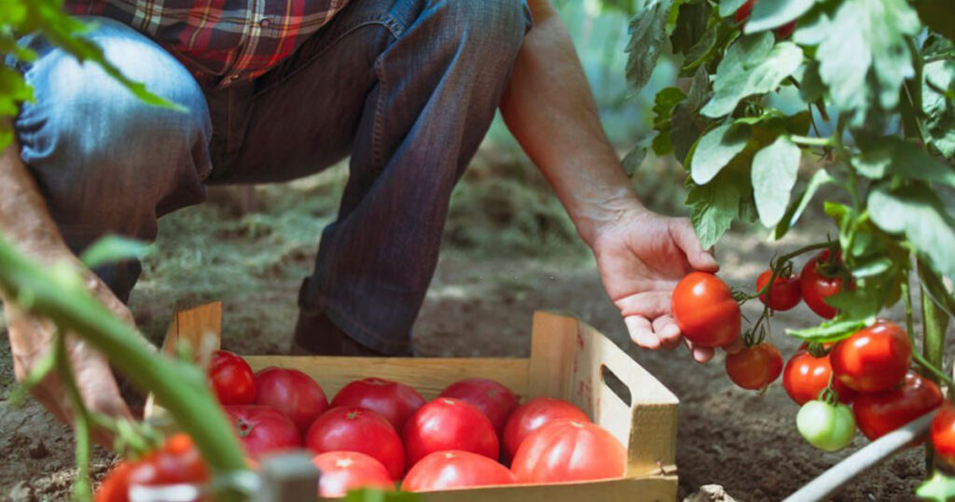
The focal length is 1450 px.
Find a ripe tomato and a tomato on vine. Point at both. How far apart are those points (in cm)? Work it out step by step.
Ripe tomato: at (455, 472), depth ≈ 113.8 cm
Tomato on vine: at (706, 310), depth ≈ 120.9 cm
Offset in the image plane ≈ 24.2 cm
Depth offset = 120.9 - 113.8 = 7.1 cm
Straight-line distance = sqrt(offset in the image plane^2 + depth offset^2) = sqrt(24.2^2 + 7.1^2) = 25.2 cm
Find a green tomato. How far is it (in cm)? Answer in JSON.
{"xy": [826, 425], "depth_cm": 111.4}
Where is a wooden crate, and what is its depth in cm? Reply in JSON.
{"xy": [532, 376], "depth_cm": 145.0}
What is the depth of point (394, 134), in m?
1.494
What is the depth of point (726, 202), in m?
1.191
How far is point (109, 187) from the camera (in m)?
1.239
